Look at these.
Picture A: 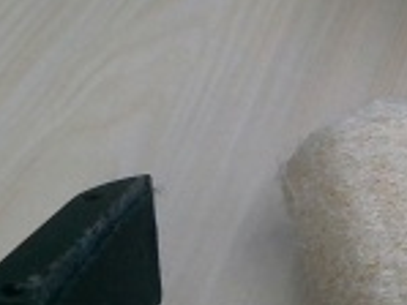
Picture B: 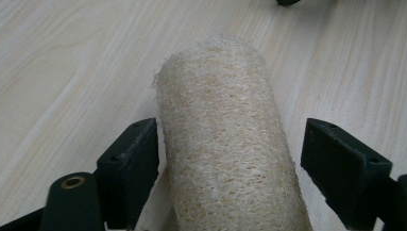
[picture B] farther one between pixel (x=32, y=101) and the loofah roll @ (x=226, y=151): pixel (x=32, y=101)
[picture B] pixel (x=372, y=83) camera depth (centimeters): 13.8
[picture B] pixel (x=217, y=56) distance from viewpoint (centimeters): 8.3
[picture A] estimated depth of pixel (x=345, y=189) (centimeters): 13.6
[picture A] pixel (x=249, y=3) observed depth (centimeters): 23.8
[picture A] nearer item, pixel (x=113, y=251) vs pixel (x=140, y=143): pixel (x=113, y=251)
